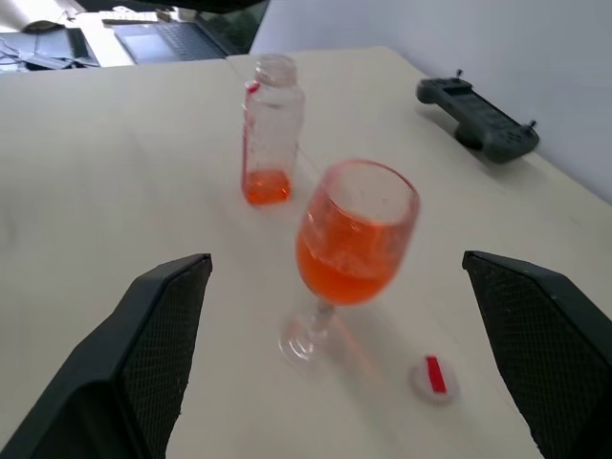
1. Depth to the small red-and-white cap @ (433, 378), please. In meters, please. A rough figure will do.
0.30 meters.
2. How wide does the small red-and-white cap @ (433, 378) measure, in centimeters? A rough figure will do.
4 centimeters.
